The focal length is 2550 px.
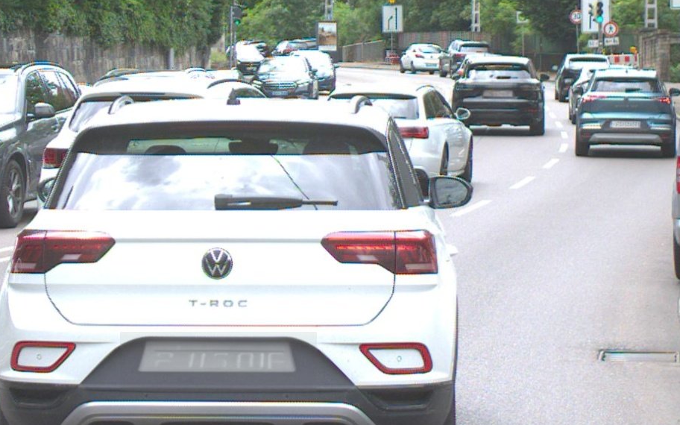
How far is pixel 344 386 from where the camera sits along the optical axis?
8708 mm

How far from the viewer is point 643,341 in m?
17.1

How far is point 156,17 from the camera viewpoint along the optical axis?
65.1 metres

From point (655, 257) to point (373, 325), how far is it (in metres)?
15.3

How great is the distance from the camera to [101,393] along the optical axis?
873 cm

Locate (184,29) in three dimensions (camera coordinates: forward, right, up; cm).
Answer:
(7013, -428, 500)

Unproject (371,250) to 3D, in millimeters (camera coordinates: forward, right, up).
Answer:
(8857, 110, -131)

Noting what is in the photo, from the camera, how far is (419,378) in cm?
882

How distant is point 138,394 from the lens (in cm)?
875

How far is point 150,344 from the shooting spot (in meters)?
8.82

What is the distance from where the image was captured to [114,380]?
8729 millimetres

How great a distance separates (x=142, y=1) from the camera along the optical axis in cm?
6277

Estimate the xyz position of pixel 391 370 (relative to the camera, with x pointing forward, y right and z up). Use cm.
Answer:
(879, 18, -54)
